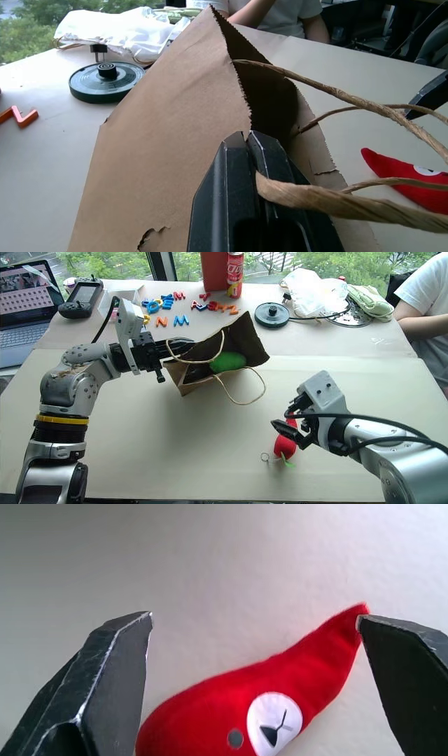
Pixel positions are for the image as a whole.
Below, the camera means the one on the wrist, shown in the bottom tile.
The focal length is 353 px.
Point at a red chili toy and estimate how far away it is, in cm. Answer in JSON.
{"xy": [251, 713], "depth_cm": 14.0}
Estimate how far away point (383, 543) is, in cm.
19.4
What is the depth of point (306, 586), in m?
0.186
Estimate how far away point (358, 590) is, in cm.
18.4
